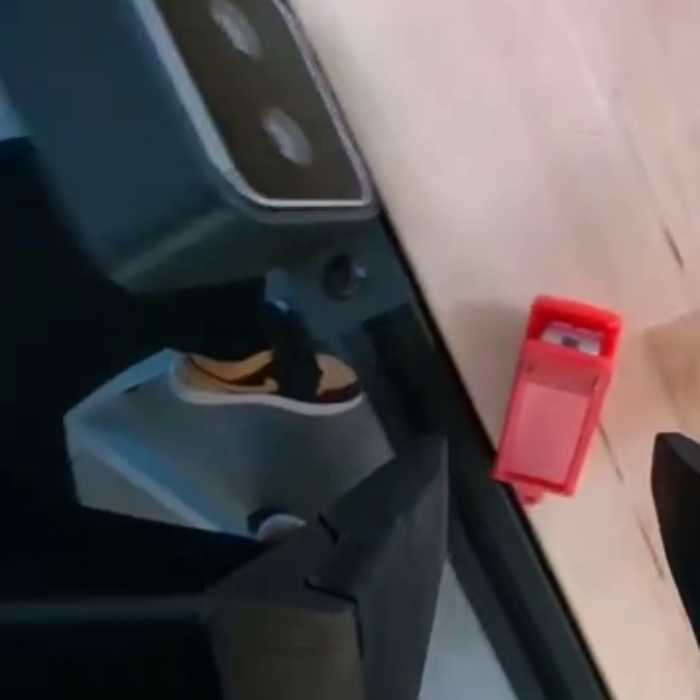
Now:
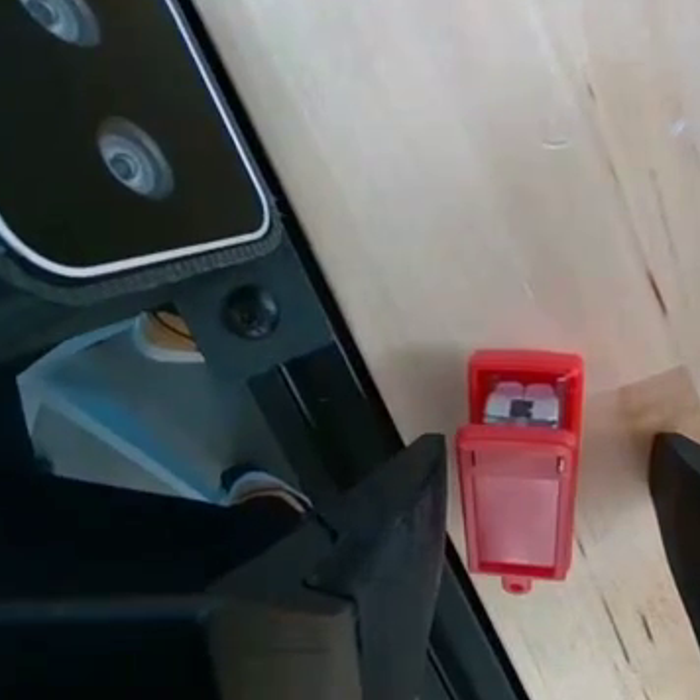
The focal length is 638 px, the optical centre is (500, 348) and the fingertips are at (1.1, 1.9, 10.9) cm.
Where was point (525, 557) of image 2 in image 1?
[546, 472]
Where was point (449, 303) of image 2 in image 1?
[507, 267]
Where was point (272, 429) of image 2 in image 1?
[362, 383]
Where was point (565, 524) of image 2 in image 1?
[585, 442]
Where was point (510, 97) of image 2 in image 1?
[554, 100]
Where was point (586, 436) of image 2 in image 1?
[619, 371]
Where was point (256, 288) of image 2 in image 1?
[349, 257]
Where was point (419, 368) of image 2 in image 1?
[483, 321]
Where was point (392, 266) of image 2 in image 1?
[460, 238]
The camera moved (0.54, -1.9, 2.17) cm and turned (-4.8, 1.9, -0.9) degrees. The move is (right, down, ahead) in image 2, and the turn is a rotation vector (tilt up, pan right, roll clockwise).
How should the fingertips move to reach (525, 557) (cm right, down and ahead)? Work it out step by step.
Match in image 1: (546, 472)
Lens distortion: small
With the camera's turn undone = (546, 472) rotated by (4.8, -1.9, 0.9) degrees = (523, 418)
Shift in y = 418 − 557 = -139 px
Pixels from centre = 418 − 348 = 70 px
Depth = (focal length × move down − pixels from centre × move ahead) / shift = (638 × (-1.9) − 70 × 2.17) / (-139) = (-1212.2 − 151.9) / (-139) = -1364.1 / (-139) = 9.8 cm
Right of the camera = (x − centre x) × depth / focal length = (525 − 500) × 9.8 / 638 = 0.4 cm
Down from the camera = (y − centre y) × depth / focal length = (557 − 348) × 9.8 / 638 = 3.2 cm
From the fingertips = (right, down, depth) − fingertips = (0.4, 3.2, 9.8) − (1.1, 1.9, 10.9) = (-0.7, 1.3, -1.1) cm
If I closed now, would that point be between the fingertips? yes
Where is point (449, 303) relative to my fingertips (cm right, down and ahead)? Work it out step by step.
Match in image 1: (507, 267)
Lens distortion: small
With the camera's turn undone = (507, 267) rotated by (4.8, -1.9, 0.9) degrees = (487, 212)
Shift in y = 212 − 303 = -91 px
Pixels from centre = 212 − 348 = -136 px
Depth = (focal length × move down − pixels from centre × move ahead) / shift = (638 × (-1.9) − (-136) × 2.17) / (-91) = (-1212.2 − (-295.12)) / (-91) = -917.08 / (-91) = 10.1 cm
Right of the camera = (x − centre x) × depth / focal length = (449 − 500) × 10.1 / 638 = -0.8 cm
Down from the camera = (y − centre y) × depth / focal length = (303 − 348) × 10.1 / 638 = -0.7 cm
From the fingertips = (right, down, depth) − fingertips = (-0.8, -0.7, 10.1) − (1.1, 1.9, 10.9) = (-1.9, -2.6, -0.8) cm
If I closed now, would that point be between the fingertips? no
